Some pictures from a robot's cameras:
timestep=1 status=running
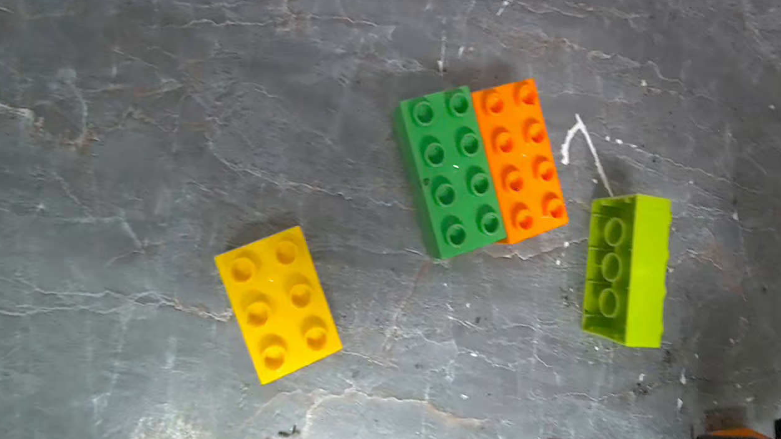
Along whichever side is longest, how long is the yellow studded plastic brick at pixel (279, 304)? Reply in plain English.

At full length, the yellow studded plastic brick at pixel (279, 304) measures close to 4.8 cm.

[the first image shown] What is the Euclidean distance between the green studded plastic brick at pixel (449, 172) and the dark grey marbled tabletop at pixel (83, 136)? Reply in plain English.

The 3D distance between the green studded plastic brick at pixel (449, 172) and the dark grey marbled tabletop at pixel (83, 136) comes to 14.1 cm.

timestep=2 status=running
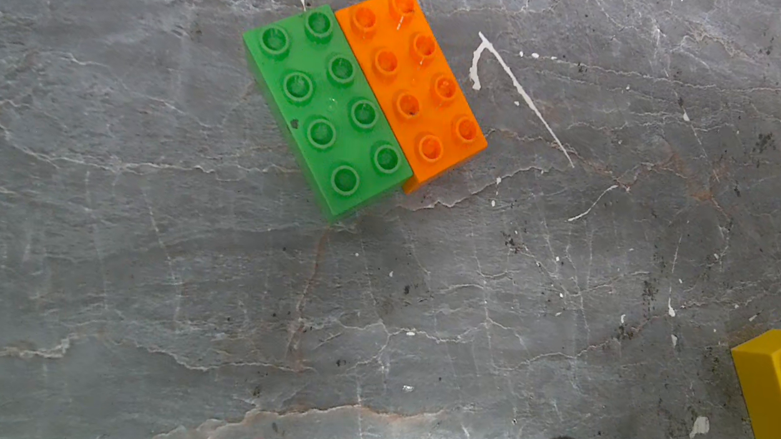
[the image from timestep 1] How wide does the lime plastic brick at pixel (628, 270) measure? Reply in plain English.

The physical width of the lime plastic brick at pixel (628, 270) comes out to 3.6 cm.

